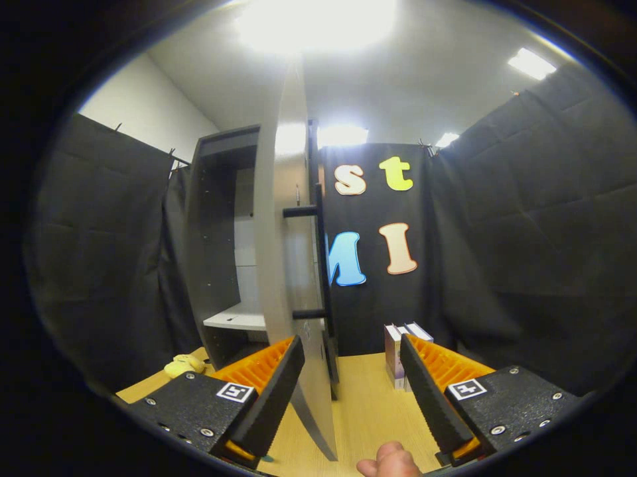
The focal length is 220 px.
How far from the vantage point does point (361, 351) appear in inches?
40.60

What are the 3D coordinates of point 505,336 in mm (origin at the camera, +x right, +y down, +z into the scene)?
(718, 448, 533)

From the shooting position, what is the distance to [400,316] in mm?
1020

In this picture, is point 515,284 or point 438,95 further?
point 438,95

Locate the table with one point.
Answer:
[365, 404]

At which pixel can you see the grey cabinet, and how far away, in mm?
[215,252], 661 mm

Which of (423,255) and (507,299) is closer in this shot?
(507,299)

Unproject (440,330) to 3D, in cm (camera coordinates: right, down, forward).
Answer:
(63.6, 57.1, 93.6)

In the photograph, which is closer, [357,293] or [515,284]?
[515,284]

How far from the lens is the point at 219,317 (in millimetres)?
572

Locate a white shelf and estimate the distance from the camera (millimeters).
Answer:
(236,320), 554 millimeters

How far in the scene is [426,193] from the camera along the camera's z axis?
3.747 ft

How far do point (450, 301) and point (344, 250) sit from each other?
651 mm

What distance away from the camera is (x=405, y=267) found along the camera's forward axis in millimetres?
1076

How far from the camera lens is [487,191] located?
69.4cm

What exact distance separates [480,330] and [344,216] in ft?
3.275

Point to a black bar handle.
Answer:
[322, 264]

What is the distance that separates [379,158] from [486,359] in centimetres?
143.0

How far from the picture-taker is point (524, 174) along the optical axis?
0.479 m

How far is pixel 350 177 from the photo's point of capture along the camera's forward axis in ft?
4.217

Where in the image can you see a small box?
(393,354)

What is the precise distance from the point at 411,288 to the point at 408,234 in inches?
13.29
